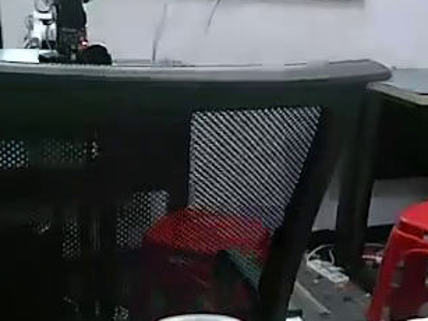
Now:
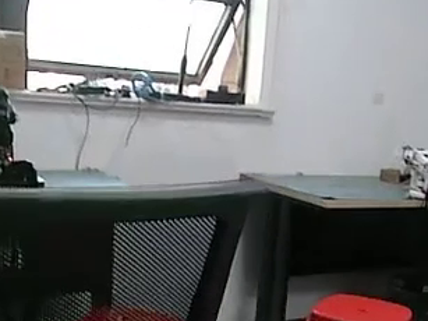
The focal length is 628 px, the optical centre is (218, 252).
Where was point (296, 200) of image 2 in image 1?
[388, 95]
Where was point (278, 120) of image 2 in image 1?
[371, 4]
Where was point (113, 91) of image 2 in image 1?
out of view
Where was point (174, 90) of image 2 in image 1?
out of view
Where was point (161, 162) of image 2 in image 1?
[241, 52]
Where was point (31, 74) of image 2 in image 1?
out of view
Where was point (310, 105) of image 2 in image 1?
out of view
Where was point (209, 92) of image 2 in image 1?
out of view
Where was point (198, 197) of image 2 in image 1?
[295, 82]
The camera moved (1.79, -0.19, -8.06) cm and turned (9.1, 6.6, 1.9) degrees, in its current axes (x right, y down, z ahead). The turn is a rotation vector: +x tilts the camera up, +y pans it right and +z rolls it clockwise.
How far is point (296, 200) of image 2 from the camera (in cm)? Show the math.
Same point in image 1: (388, 95)
Lens distortion: small
Without the rotation = (388, 95) rotated by (-9.1, -6.6, -1.9) degrees = (305, 196)
Shift in x = 305 − 296 = 9 px, too small to triangulate
Depth by eye ≈ 218.2 cm
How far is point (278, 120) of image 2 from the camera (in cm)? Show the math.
Same point in image 1: (371, 4)
Lens distortion: small
Without the rotation = (371, 4) rotated by (-9.1, -6.6, -1.9) degrees = (285, 114)
Shift in x = 285 − 278 = 7 px, too small to triangulate
Depth by eye ≈ 234.6 cm
